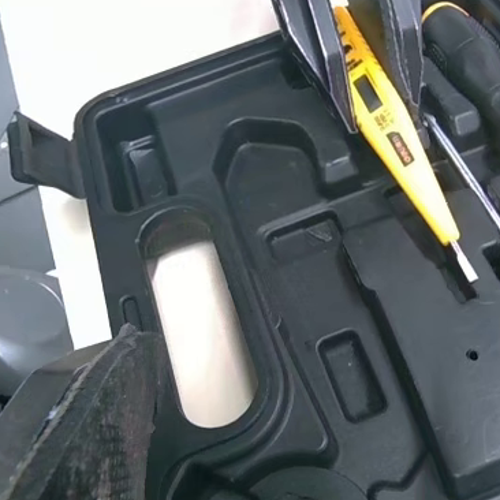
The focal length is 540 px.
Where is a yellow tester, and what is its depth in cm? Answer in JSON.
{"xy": [384, 119], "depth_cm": 19.2}
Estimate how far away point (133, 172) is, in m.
0.220
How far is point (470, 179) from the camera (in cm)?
19.4
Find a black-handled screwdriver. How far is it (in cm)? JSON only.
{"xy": [459, 44], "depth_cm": 21.5}
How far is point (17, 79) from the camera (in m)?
0.286
